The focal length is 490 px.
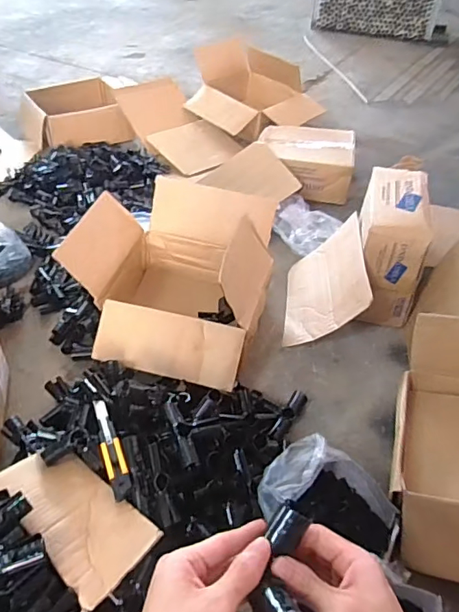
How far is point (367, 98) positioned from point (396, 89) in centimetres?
20.9

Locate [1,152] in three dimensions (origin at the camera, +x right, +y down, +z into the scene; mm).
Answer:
(-851, -572, 1827)

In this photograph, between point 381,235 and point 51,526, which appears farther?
point 381,235

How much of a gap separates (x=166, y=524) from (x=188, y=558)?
0.415m

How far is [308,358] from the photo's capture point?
1164 mm

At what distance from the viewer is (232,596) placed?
1.106ft

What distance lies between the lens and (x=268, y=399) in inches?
41.21

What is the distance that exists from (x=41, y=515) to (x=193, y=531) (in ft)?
0.756

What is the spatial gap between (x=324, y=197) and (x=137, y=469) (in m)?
1.167

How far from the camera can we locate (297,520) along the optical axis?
0.399m

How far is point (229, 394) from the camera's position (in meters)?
1.027

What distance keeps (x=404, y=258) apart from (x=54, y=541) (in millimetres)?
882

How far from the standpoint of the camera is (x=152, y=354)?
1.032 m

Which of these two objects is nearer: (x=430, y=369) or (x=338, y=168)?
(x=430, y=369)

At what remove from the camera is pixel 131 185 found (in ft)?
5.427

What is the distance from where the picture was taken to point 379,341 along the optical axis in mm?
1243

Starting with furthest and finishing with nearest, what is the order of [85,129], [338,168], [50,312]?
[85,129]
[338,168]
[50,312]

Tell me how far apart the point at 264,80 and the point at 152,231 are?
4.038 ft

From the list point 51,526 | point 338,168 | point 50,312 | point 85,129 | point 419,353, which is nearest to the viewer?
point 51,526

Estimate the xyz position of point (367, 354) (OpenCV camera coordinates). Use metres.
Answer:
(0.334, 0.117, 1.187)

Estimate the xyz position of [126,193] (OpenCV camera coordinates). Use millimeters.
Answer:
(-344, -374, 1627)

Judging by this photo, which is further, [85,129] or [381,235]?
[85,129]

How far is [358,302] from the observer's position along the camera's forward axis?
1.080m
